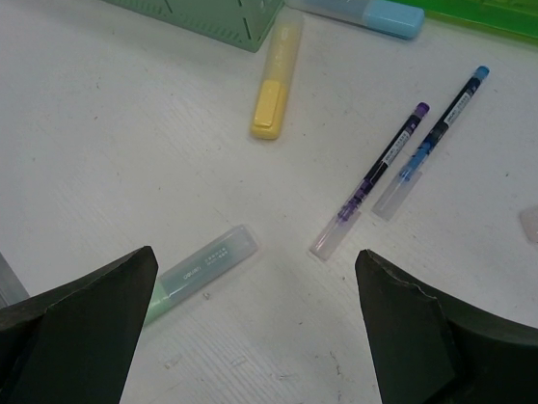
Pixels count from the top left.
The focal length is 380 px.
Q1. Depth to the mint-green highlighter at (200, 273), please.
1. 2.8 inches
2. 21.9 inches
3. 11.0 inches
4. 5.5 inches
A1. 3. 11.0 inches

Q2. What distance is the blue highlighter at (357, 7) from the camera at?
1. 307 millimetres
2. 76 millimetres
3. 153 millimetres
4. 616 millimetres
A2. 1. 307 millimetres

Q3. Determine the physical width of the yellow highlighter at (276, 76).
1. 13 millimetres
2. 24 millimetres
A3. 2. 24 millimetres

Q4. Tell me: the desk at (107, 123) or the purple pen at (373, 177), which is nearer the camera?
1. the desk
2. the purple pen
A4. 2. the purple pen

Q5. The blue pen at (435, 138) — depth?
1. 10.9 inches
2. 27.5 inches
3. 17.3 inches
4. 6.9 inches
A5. 1. 10.9 inches

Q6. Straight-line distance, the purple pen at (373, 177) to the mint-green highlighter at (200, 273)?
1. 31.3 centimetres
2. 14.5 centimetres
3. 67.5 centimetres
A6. 2. 14.5 centimetres

